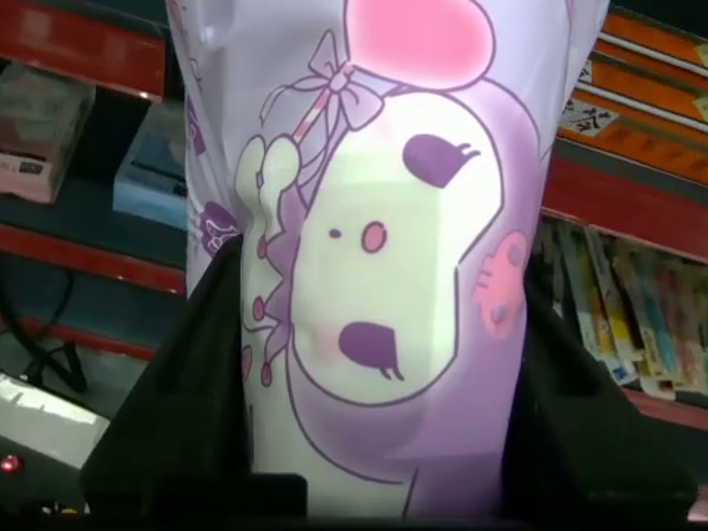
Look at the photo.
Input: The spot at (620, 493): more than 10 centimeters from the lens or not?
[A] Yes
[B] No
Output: [B]
